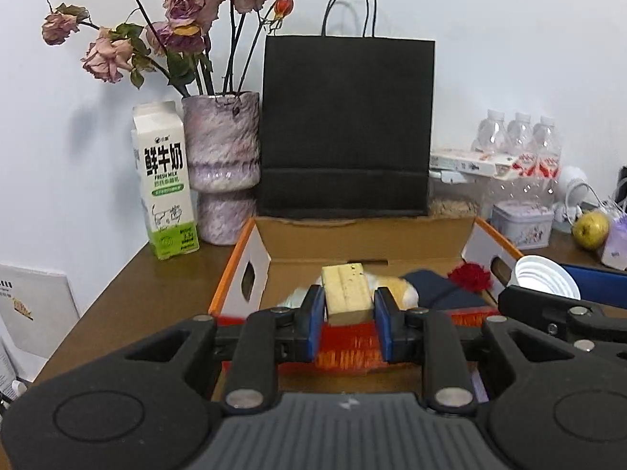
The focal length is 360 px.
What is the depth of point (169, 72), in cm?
46.2
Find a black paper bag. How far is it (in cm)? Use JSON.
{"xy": [347, 127], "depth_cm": 52.3}
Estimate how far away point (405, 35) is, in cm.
58.7
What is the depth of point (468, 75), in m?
0.62
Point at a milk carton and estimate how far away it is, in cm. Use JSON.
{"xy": [164, 180], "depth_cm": 47.8}
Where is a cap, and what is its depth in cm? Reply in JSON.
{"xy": [545, 278], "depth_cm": 16.5}
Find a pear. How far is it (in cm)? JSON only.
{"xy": [589, 231], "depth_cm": 54.1}
